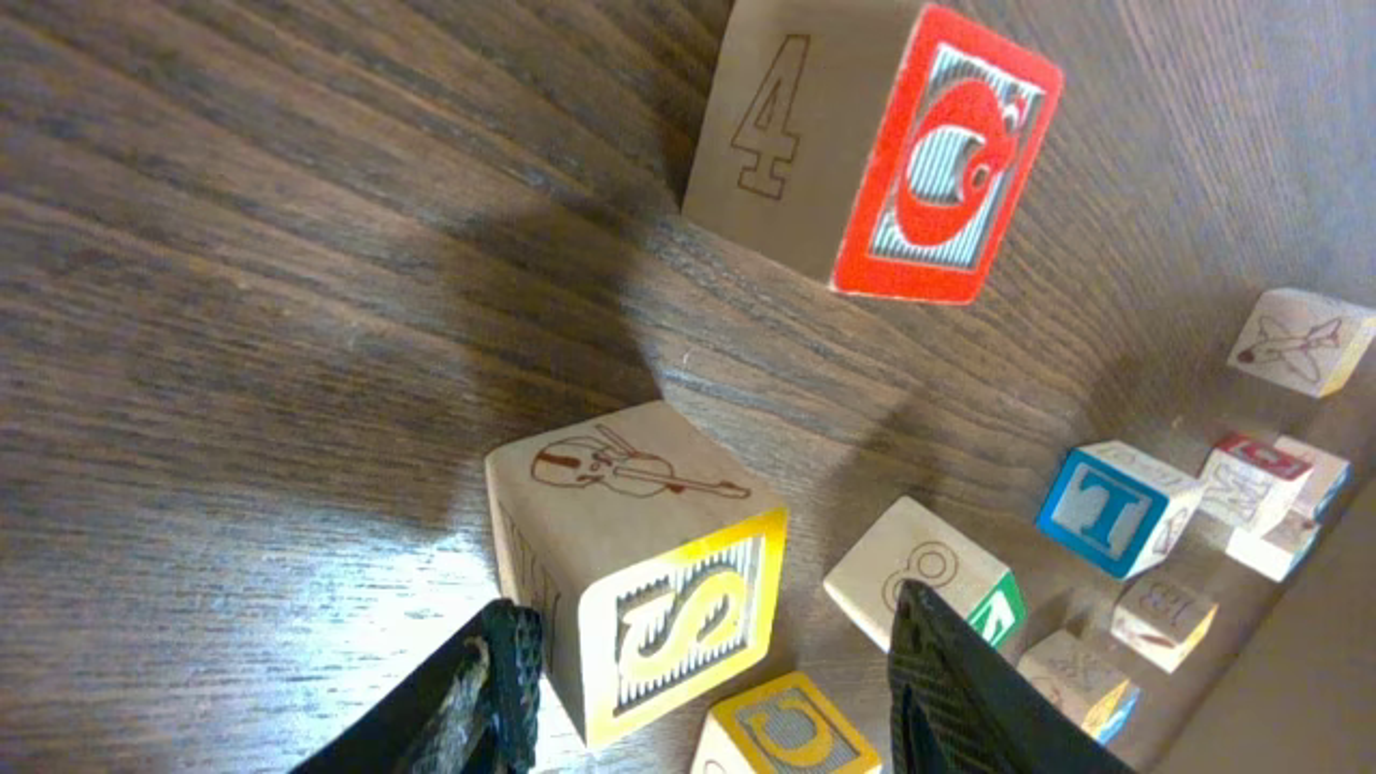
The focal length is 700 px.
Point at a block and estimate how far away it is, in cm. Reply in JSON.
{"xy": [637, 523], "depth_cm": 8.6}
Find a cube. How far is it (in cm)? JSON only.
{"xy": [1121, 506], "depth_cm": 20.7}
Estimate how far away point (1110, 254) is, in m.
0.18
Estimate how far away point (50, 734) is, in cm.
8.2
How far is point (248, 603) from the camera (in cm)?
8.9
